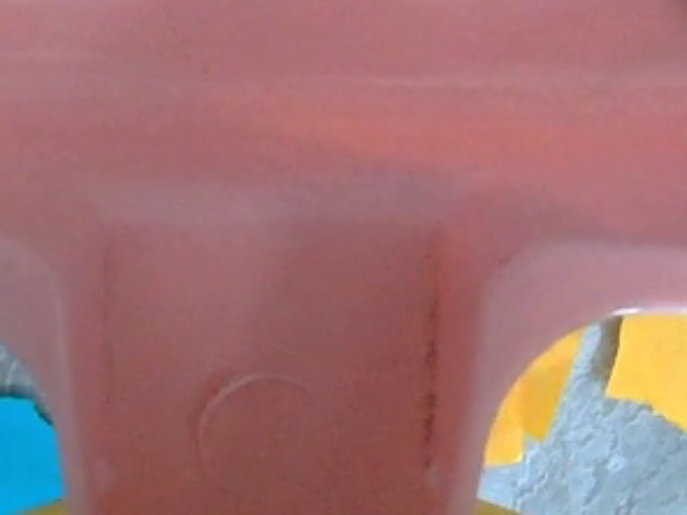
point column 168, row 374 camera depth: 6cm
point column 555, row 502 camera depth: 25cm
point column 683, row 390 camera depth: 24cm
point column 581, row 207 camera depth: 6cm
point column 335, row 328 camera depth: 6cm
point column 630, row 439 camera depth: 24cm
